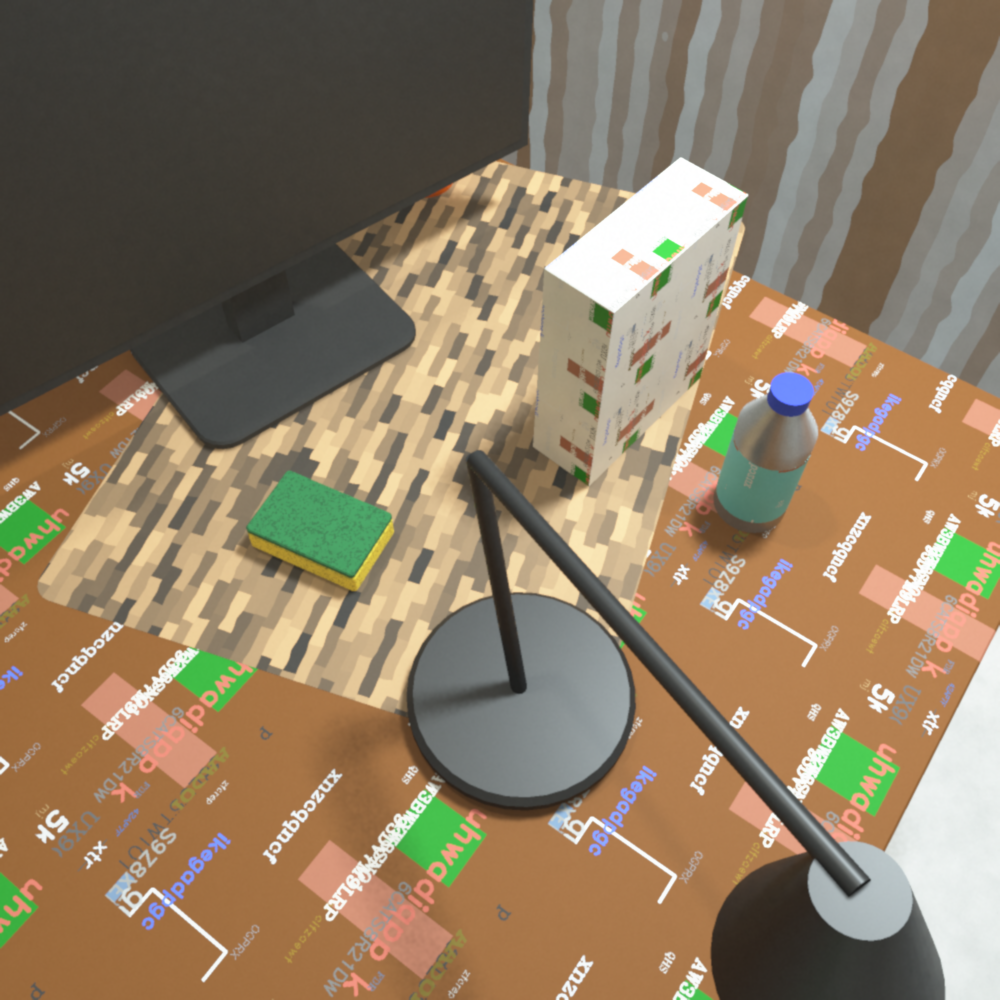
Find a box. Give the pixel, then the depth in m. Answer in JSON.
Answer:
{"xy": [632, 317], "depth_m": 0.736}

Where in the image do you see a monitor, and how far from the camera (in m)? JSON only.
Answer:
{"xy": [231, 185], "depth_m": 0.807}

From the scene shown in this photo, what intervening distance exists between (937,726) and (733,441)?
0.253 metres

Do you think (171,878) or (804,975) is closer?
(804,975)

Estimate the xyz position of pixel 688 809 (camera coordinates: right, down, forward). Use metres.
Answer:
(0.130, 0.213, 0.730)

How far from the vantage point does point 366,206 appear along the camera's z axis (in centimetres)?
91.6

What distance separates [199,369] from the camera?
3.048 feet

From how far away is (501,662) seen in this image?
2.523ft

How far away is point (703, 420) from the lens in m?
0.917

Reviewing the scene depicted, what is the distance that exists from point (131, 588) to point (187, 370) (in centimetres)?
21.2

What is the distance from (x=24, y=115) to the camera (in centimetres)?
66.6

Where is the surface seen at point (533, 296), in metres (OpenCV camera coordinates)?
(0.031, -0.191, 0.996)

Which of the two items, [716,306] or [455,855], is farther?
[716,306]

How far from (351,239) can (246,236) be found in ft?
0.649

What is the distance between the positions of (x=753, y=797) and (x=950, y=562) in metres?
0.262

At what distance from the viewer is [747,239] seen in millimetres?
1385

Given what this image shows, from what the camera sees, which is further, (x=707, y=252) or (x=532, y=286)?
(x=532, y=286)

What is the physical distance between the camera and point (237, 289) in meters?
0.885

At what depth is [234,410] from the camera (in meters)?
0.904
